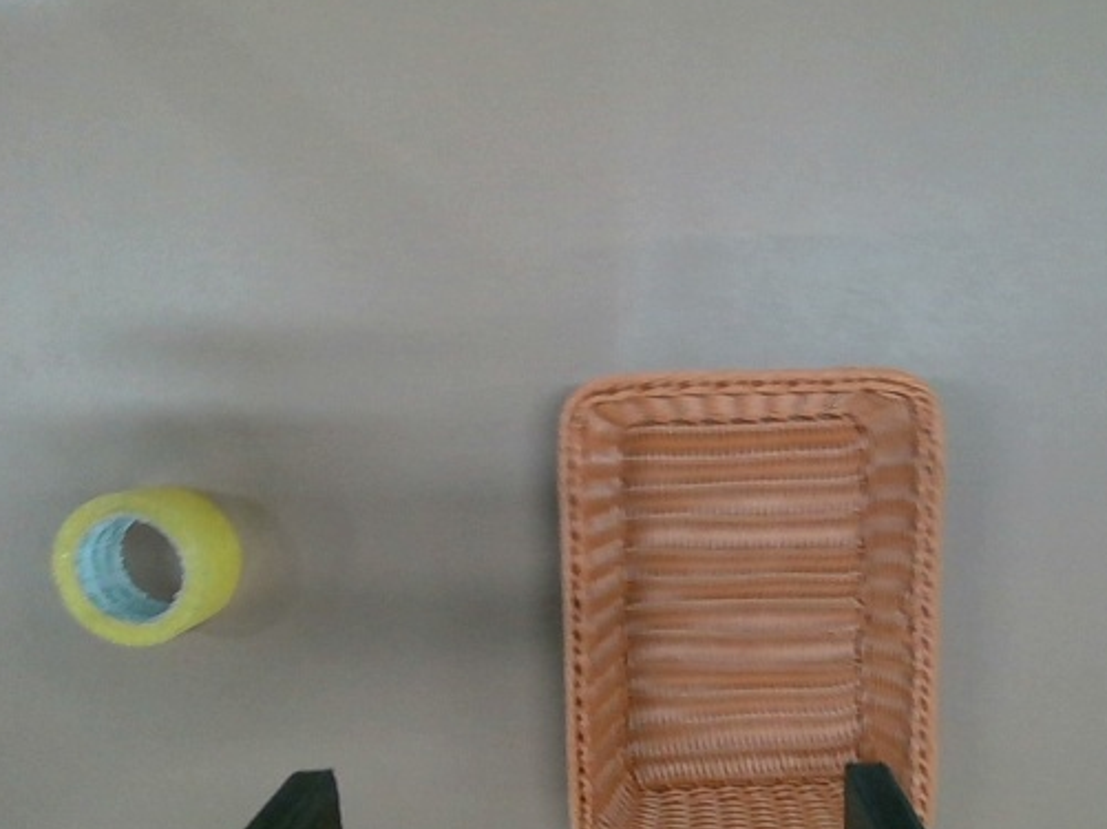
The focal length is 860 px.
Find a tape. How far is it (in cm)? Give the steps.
Location: (127, 609)
Endpoints: (133, 492), (163, 641)
Span in the image = √((163 − 133)² + (641 − 492)²) = 152 px
Actual span ≈ 10.7 cm
Distance = focal length × actual span ÷ span in the image = 860 × 10.7 ÷ 152 = 60.5 cm
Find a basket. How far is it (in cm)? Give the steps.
Location: (750, 516)
Endpoints: (566, 625), (938, 619)
Span in the image = √((938 − 566)² + (625 − 619)²) = 372 px
Actual span ≈ 24.7 cm
Distance = focal length × actual span ÷ span in the image = 860 × 24.7 ÷ 372 = 57.1 cm
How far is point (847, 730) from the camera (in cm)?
63.0
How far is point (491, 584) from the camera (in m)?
0.632
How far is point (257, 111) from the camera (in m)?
0.603
